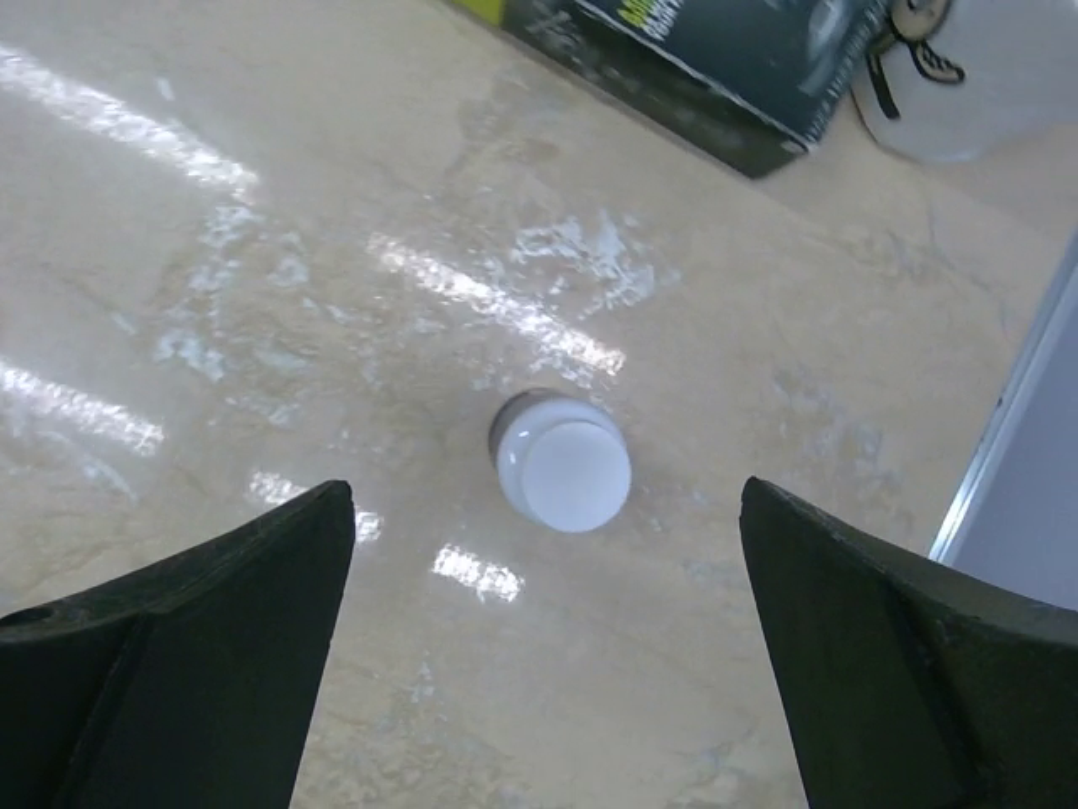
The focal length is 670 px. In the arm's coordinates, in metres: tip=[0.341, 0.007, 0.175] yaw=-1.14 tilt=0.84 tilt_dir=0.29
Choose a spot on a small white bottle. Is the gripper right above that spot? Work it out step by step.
Small white bottle: at (560, 454)
Spot straight below the gripper: (508, 453)
Gap right in the picture ~ 0.016 m
Gap up in the picture ~ 0.001 m
Picture right, in the arm's axes = (cos(yaw), sin(yaw)) = (cos(-1.14), sin(-1.14)) = (0.418, -0.909)
Picture up, in the arm's axes = (-sin(yaw), cos(yaw)) = (0.909, 0.418)
Move = gap right * picture right + gap up * picture up = 0.016 * (0.418, -0.909) + 0.001 * (0.909, 0.418) = (0.008, -0.014) m
Goal = tip + move = (0.341, 0.007) + (0.008, -0.014) = (0.349, -0.007) m
Distance to move = sqrt(0.008**2 + (-0.014)**2) = 0.016 m
Lined up (within 0.02 m)? 0.016 < 0.02, so yes
